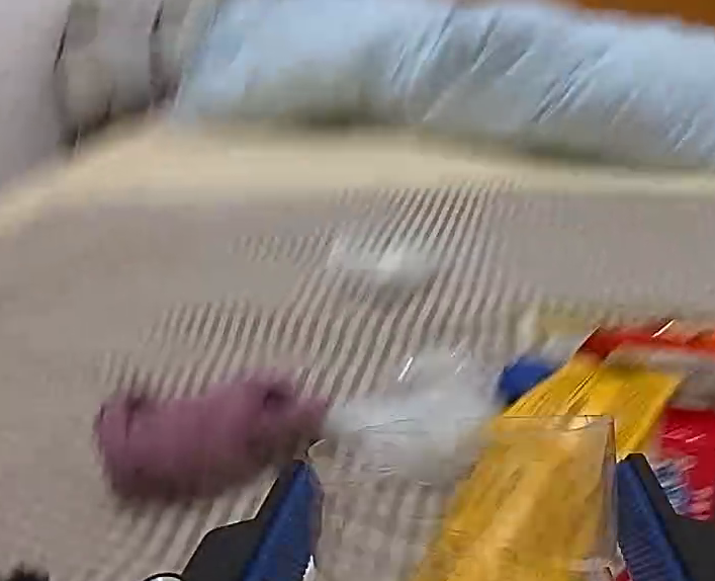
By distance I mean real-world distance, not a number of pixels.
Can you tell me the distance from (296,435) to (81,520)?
141mm

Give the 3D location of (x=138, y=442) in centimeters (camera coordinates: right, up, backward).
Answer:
(-12.2, -8.1, -31.9)

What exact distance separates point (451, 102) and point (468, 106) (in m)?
0.037

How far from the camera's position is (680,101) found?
72.9 centimetres

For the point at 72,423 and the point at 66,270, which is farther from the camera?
the point at 66,270

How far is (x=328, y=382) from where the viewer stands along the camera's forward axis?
42.7 cm

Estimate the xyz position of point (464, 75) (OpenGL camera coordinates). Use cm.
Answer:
(15.2, 32.3, -88.6)

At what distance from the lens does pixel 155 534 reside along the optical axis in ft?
0.996

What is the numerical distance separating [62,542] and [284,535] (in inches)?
10.58

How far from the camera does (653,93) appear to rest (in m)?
0.742

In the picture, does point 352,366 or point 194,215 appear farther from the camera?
point 194,215

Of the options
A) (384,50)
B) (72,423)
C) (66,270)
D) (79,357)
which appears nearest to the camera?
(72,423)

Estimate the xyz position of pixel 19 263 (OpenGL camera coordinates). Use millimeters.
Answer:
(-431, 36, -707)

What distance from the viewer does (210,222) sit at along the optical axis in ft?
2.471

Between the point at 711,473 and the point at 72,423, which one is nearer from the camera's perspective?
the point at 711,473

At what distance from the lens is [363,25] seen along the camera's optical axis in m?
1.060

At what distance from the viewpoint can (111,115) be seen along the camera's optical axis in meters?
1.922

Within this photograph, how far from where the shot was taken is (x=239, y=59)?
1.234 meters

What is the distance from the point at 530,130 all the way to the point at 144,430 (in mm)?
689

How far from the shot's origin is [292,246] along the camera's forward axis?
2.157ft

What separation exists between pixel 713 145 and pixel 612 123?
142 mm

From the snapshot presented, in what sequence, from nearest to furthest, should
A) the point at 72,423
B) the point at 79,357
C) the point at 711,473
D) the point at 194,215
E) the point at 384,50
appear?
the point at 711,473
the point at 72,423
the point at 79,357
the point at 194,215
the point at 384,50

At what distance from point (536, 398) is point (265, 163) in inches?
30.32
